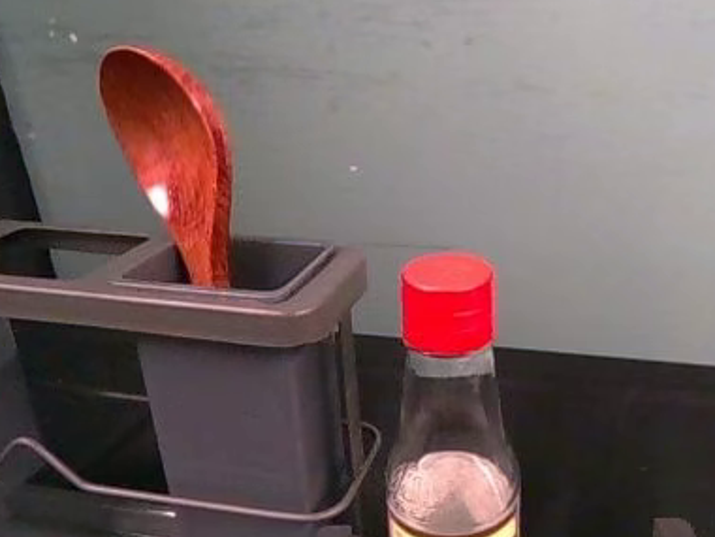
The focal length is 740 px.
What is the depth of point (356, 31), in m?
0.76
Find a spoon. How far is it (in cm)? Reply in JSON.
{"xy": [174, 155], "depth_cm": 26.8}
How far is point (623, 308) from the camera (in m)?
0.82
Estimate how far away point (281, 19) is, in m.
0.77
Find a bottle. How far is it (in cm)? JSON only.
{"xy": [458, 526], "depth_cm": 24.0}
